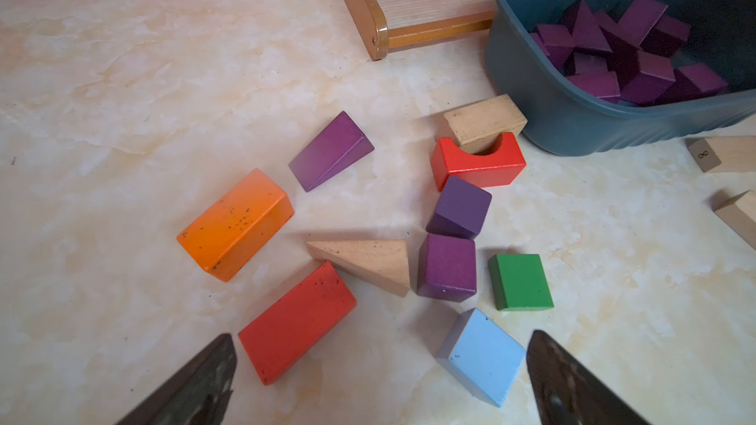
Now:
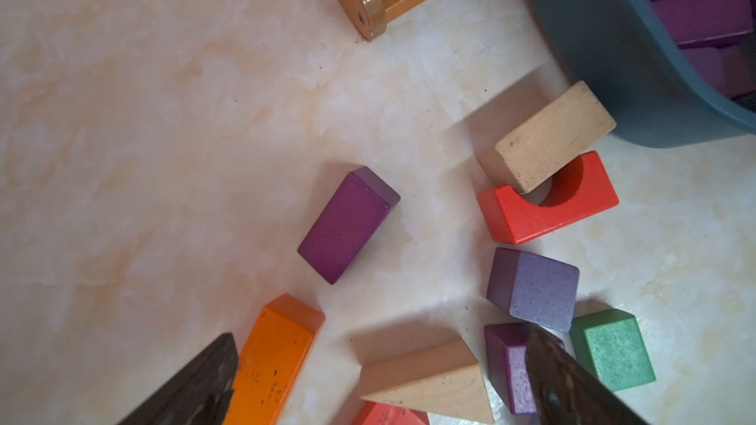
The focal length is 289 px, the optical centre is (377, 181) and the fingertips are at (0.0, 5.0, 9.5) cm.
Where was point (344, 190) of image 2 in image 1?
[336, 121]
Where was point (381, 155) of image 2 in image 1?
[367, 122]
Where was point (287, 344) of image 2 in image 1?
[263, 193]
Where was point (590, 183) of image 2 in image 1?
[506, 149]
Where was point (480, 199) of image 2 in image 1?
[432, 160]
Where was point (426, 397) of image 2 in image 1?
[359, 253]
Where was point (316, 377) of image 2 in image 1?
[271, 256]
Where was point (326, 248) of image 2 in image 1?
[310, 161]
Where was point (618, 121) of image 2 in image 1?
[532, 126]
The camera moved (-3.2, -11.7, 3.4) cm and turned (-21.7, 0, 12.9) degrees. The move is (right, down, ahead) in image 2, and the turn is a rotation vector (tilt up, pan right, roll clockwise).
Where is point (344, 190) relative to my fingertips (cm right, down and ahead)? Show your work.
In image 1: (336, 121)
Lens distortion: small
Without the rotation = (336, 121) rotated by (21.7, 0, -12.9) degrees = (301, 5)
Parallax in y = 5 − 190 = -185 px
Pixels from centre = 5 − 181 = -176 px
Depth = (focal length × move down − pixels from centre × move ahead) ÷ parallax = (289 × (-11.7) − (-176) × 3.4) ÷ (-185) = (-3381.3 − (-598.4)) ÷ (-185) = -2782.9 ÷ (-185) = 15.0 cm
Right of the camera = (x − centre x) × depth ÷ focal length = (344 − 377) × 15.0 ÷ 289 = -1.7 cm
Down from the camera = (y − centre y) × depth ÷ focal length = (190 − 181) × 15.0 ÷ 289 = 0.5 cm
From the fingertips = (right, down, depth) − fingertips = (-1.7, 0.5, 15.0) − (0.0, 5.0, 9.5) = (-1.7, -4.5, 5.5) cm
Is that point where the fingertips would close? no
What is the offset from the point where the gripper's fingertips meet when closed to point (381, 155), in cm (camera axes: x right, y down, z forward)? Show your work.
In image 1: (367, 122)
Lens distortion: small
Without the rotation = (367, 122) rotated by (21.7, 0, -12.9) degrees = (336, -3)
Parallax in y = -3 − 155 = -158 px
Pixels from centre = -3 − 181 = -184 px
Depth = (focal length × move down − pixels from centre × move ahead) ÷ parallax = (289 × (-11.7) − (-184) × 3.4) ÷ (-158) = (-3381.3 − (-625.6)) ÷ (-158) = -2755.7 ÷ (-158) = 17.4 cm
Right of the camera ≈ 0.2 cm
Down from the camera ≈ -1.4 cm
From the fingertips = (right, down, depth) − fingertips = (0.2, -1.4, 17.4) − (0.0, 5.0, 9.5) = (0.2, -6.4, 7.9) cm
Is that point where the fingertips would close? no
